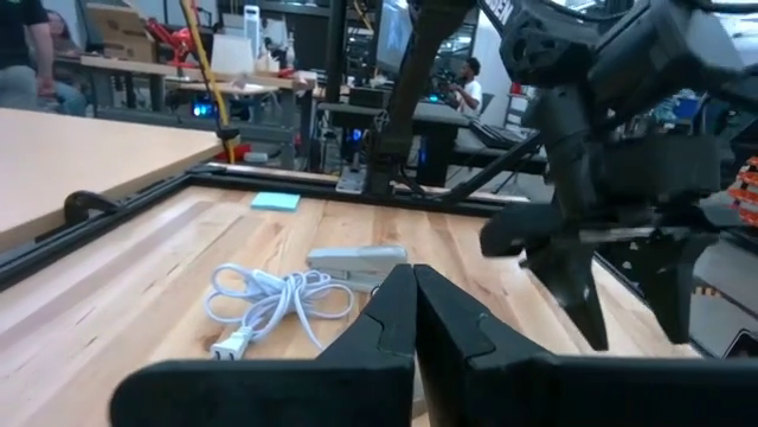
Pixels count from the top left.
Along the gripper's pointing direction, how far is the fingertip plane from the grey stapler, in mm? 290 mm.
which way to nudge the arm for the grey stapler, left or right Left.
